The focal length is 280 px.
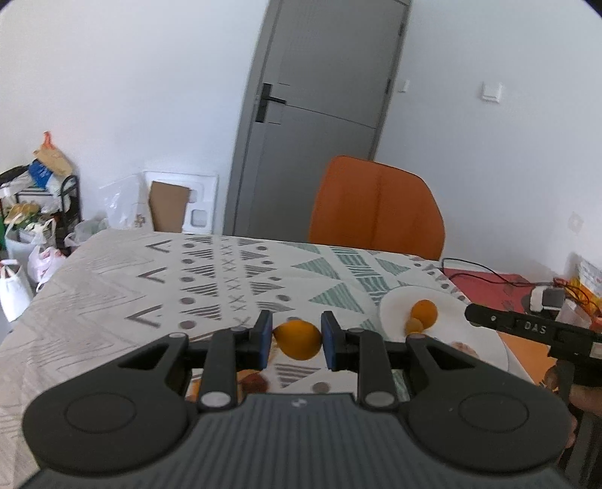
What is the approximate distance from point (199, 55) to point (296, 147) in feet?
2.630

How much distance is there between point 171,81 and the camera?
1.224m

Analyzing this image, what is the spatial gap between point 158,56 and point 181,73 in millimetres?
187

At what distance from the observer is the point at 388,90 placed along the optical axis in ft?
4.984

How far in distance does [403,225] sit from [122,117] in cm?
155.2

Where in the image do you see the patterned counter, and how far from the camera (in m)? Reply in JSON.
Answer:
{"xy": [112, 285], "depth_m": 0.305}

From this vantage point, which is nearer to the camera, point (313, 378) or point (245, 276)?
point (313, 378)

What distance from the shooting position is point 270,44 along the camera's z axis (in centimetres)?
124.7

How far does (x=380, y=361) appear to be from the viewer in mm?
79

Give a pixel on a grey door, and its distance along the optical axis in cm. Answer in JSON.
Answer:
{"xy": [323, 112], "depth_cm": 152.0}

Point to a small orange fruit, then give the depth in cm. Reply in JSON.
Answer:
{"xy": [297, 339], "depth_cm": 13.0}

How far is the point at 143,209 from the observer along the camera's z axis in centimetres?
136.8

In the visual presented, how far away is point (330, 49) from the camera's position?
52.27 inches

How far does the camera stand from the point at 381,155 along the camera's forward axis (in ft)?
5.422

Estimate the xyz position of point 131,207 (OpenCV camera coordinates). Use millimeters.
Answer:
(-904, -243, 1302)

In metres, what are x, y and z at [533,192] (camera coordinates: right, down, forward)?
(0.800, -0.207, 0.692)

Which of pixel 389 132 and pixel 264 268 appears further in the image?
pixel 389 132

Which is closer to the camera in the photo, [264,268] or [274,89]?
[264,268]

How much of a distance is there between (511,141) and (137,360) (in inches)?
46.41

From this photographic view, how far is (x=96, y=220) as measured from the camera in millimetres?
1327
